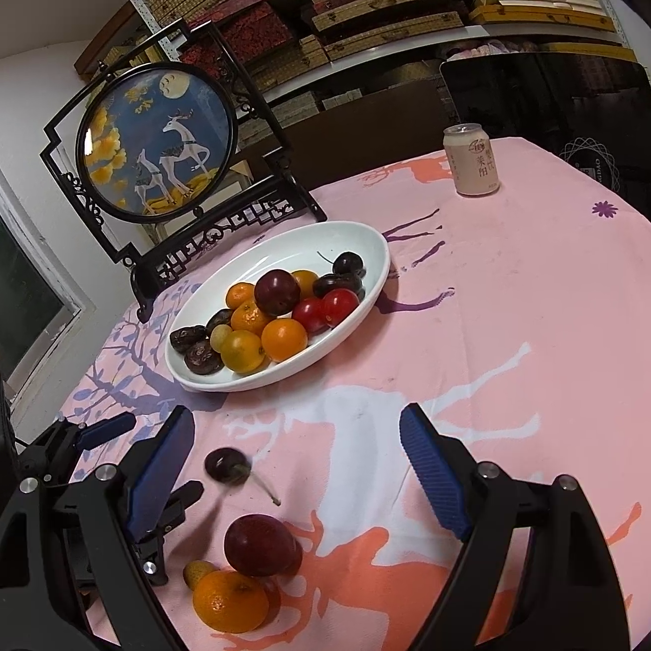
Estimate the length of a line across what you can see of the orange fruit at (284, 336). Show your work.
Real size ≈ 3.6 cm
Opposite edges: (264, 348), (303, 327)
Size in the image = √((303 - 264)² + (348 - 327)²) = 44 px
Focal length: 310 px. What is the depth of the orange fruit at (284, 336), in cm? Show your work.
Distance from the camera = focal length · real size / size in the image = 310 · 3.6 / 44 = 25.4 cm
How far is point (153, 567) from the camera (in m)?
0.11
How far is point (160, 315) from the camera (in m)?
0.52
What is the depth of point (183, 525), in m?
0.18
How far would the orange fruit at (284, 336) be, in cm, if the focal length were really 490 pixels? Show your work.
Distance from the camera = focal length · real size / size in the image = 490 · 3.6 / 44 = 40.1 cm
